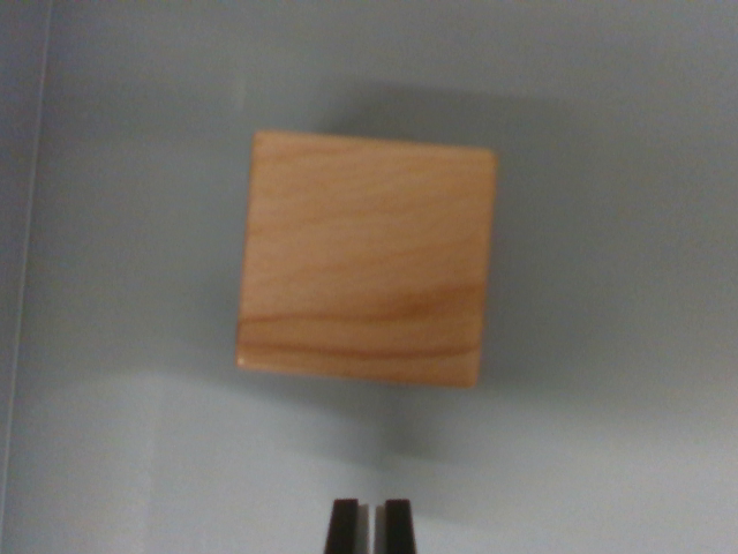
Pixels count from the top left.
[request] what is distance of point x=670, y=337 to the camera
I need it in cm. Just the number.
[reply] 16.9
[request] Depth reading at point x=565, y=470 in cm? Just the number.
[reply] 17.0
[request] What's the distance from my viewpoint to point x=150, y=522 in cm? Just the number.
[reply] 17.1
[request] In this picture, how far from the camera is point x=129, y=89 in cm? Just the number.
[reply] 16.6
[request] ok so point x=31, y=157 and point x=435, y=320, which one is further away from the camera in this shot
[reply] point x=31, y=157
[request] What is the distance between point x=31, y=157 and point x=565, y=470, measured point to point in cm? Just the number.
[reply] 14.6
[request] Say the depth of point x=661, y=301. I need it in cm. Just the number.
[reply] 16.8
